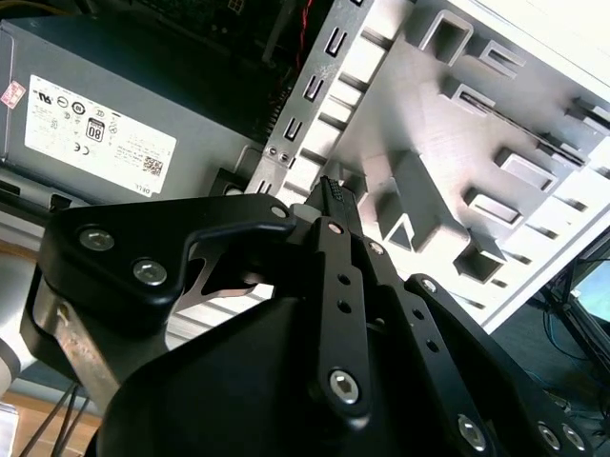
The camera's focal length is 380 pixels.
Input: How far away from the viewer does pixel (x=193, y=30) sit?
Output: About 30.4 centimetres.
Input: How far away from the viewer does pixel (x=351, y=278) sit?
Output: About 10.0 centimetres.
Input: How far away from the viewer does pixel (x=426, y=148) sit?
Output: About 35.8 centimetres.
Input: How far away from the viewer does pixel (x=147, y=142) sit?
Output: About 20.6 centimetres.
Input: How far away from the viewer does pixel (x=130, y=358) sit?
Output: About 7.1 centimetres.
Input: How far away from the viewer does pixel (x=387, y=412) sit?
Output: About 7.2 centimetres.
